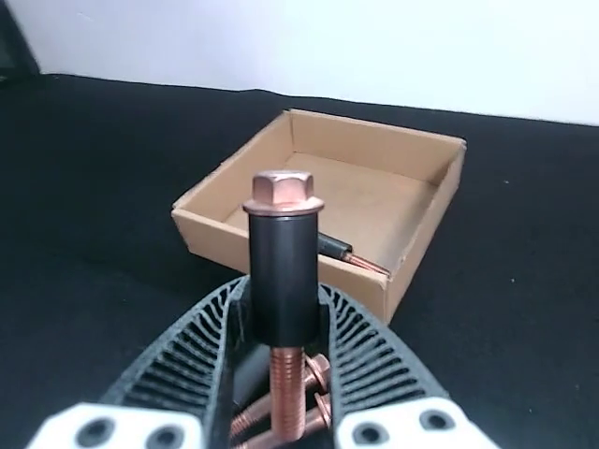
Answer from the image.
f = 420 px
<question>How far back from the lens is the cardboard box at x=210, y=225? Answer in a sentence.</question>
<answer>The depth of the cardboard box at x=210, y=225 is 276 millimetres.</answer>
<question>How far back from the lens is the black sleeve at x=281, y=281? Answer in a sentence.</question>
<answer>The depth of the black sleeve at x=281, y=281 is 117 millimetres.</answer>
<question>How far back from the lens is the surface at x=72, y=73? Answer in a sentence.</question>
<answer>The depth of the surface at x=72, y=73 is 667 millimetres.</answer>
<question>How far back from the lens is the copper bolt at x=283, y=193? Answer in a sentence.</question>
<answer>The depth of the copper bolt at x=283, y=193 is 114 millimetres.</answer>
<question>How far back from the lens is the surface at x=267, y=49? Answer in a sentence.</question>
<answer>The depth of the surface at x=267, y=49 is 526 millimetres.</answer>
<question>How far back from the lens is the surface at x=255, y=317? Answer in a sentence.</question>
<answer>The depth of the surface at x=255, y=317 is 123 millimetres.</answer>
